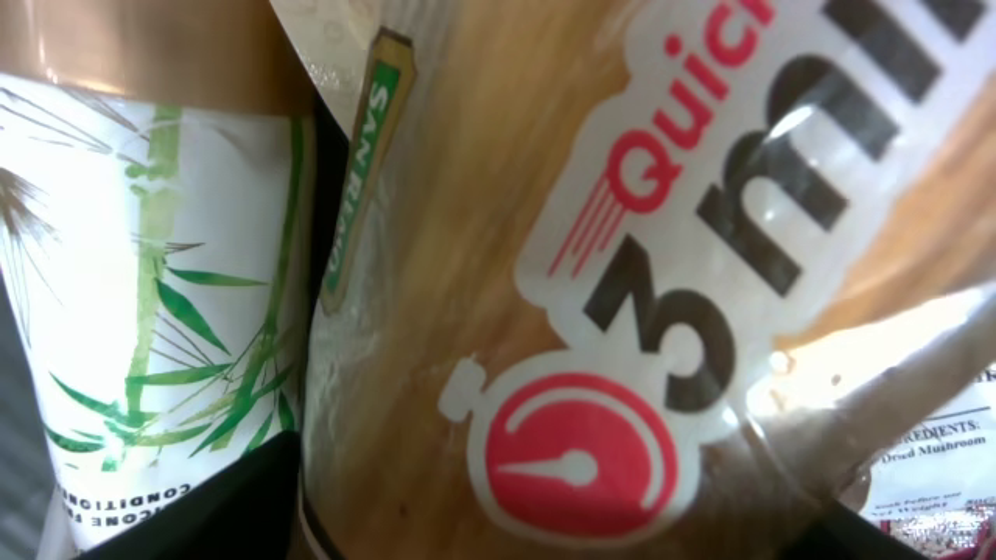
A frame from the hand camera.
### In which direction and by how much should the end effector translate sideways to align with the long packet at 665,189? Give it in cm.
1.8 cm to the right

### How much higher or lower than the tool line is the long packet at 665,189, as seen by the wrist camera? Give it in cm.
5.8 cm up

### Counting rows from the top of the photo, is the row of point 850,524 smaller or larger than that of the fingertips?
larger

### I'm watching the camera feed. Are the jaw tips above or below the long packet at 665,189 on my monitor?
below

